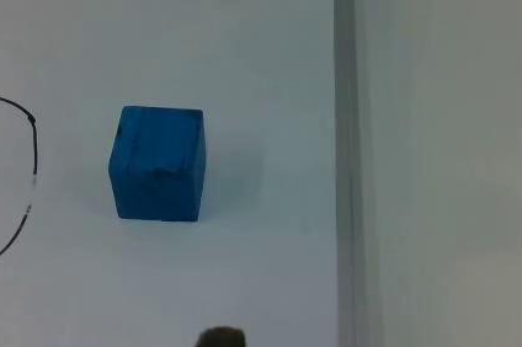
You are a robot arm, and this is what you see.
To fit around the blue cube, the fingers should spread 0.058 m.
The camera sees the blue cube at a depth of 0.427 m.
